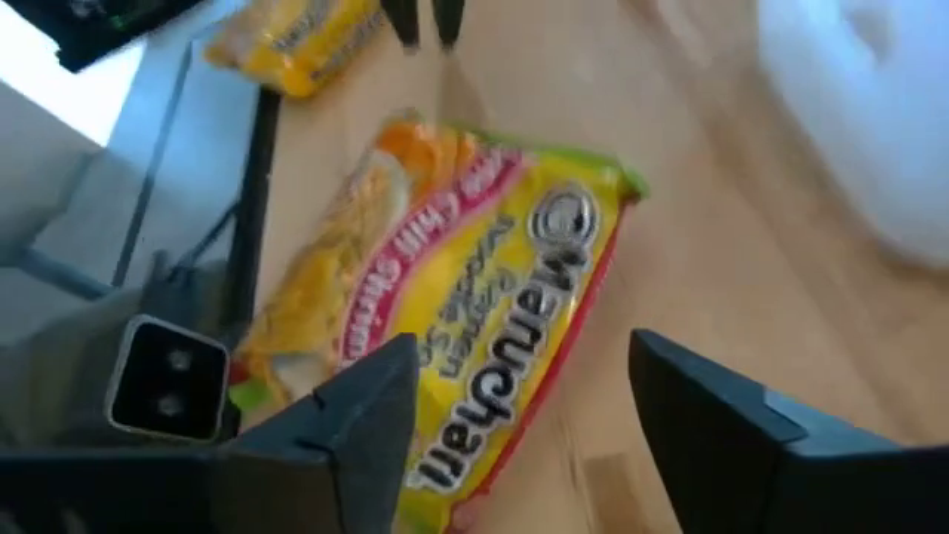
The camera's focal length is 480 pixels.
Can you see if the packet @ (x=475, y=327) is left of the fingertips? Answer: yes
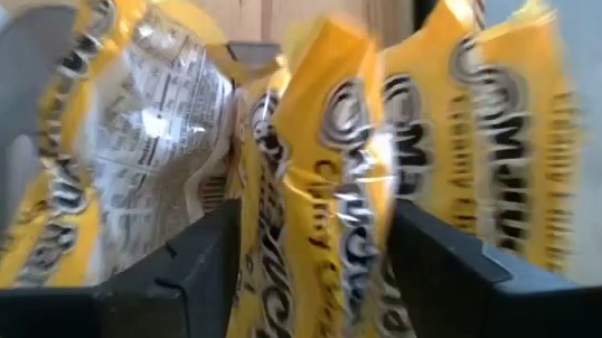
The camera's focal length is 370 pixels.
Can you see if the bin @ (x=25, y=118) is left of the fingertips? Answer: yes
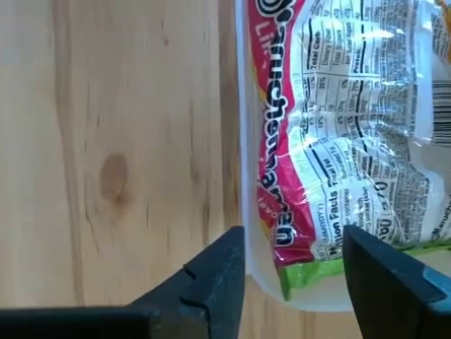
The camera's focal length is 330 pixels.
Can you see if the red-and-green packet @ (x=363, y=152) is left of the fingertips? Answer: no
